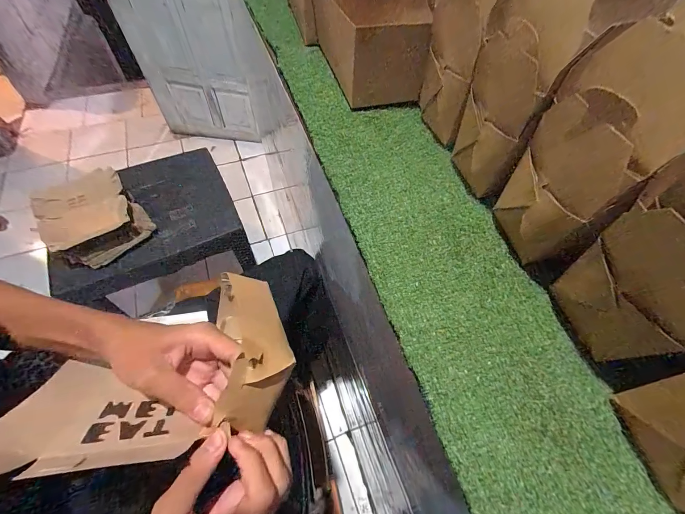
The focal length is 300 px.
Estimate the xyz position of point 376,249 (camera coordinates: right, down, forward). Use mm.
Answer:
(32, -7, 287)

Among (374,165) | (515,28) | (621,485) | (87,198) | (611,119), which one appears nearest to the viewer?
(611,119)

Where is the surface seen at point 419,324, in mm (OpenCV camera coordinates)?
(65, 57, 254)

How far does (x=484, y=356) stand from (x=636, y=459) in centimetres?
11.4

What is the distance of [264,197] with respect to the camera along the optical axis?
1692 millimetres

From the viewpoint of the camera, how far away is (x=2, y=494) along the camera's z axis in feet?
0.834

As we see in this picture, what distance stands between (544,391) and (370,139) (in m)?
0.306

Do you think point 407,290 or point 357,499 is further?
point 357,499

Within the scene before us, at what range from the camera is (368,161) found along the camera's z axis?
0.347m

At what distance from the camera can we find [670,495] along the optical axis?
0.650 ft

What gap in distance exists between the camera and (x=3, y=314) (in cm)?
26.7

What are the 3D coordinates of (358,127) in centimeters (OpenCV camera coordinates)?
(2.0, -16.2, 37.8)

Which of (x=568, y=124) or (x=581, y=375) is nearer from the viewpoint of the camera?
(x=568, y=124)

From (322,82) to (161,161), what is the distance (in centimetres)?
95.0

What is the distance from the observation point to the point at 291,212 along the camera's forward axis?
1641mm

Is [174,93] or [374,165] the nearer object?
[374,165]

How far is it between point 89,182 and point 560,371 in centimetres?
125.3

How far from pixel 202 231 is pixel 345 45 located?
71.7 centimetres

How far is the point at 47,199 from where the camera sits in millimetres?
905

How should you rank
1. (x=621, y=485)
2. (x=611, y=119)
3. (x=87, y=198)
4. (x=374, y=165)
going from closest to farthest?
(x=611, y=119)
(x=621, y=485)
(x=374, y=165)
(x=87, y=198)

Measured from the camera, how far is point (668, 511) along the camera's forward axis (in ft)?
0.645

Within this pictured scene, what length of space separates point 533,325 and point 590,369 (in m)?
0.050

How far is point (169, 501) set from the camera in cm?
19.9
